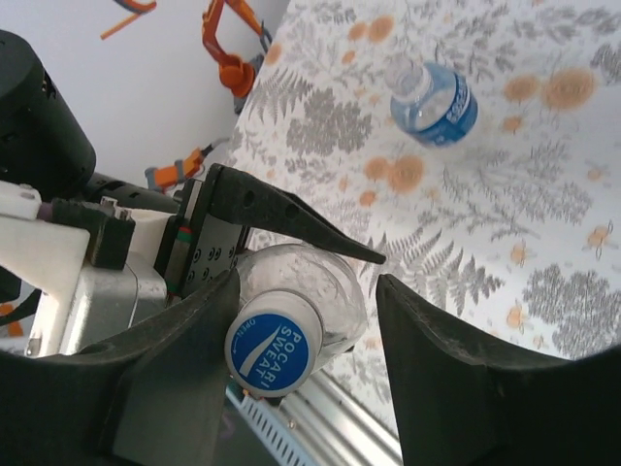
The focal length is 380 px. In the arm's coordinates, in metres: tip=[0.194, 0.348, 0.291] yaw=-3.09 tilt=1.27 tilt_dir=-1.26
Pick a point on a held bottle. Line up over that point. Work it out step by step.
Held bottle: pixel (276, 344)
Where the gripper would land: (318, 282)
Offset right in the picture ~ 0.010 m, ignoring height (the point only appears left of the landing spot because of the viewpoint)
Offset up in the picture ~ -0.025 m
Picture right, in the arm's axes = (cos(yaw), sin(yaw)) = (cos(-3.09), sin(-3.09)) = (-0.999, -0.052)
Picture up, in the arm's axes = (-sin(yaw), cos(yaw)) = (0.052, -0.999)
Move = offset right * picture right + offset up * picture up = 0.010 * (-0.999, -0.052) + (-0.025) * (0.052, -0.999) = (-0.011, 0.024) m
Target = tip + move = (0.194, 0.348) + (-0.011, 0.024) = (0.183, 0.372) m
Distance to move = sqrt((-0.011)**2 + 0.024**2) = 0.026 m
Lined up already (within 0.02 m)? 0.026 >= 0.02, so no
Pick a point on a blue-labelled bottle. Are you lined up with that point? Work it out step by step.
Blue-labelled bottle: pixel (437, 102)
Where the gripper would land: (318, 282)
Offset right in the picture ~ 0.007 m
Offset up in the picture ~ 0.164 m
Picture right, in the arm's axes = (cos(yaw), sin(yaw)) = (cos(-3.09), sin(-3.09)) = (-0.999, -0.052)
Picture up, in the arm's axes = (-sin(yaw), cos(yaw)) = (0.052, -0.999)
Move = offset right * picture right + offset up * picture up = 0.007 * (-0.999, -0.052) + 0.164 * (0.052, -0.999) = (0.002, -0.164) m
Target = tip + move = (0.194, 0.348) + (0.002, -0.164) = (0.196, 0.184) m
Distance to move = sqrt(0.002**2 + (-0.164)**2) = 0.164 m
Lined up (within 0.02 m)? 0.164 >= 0.02, so no
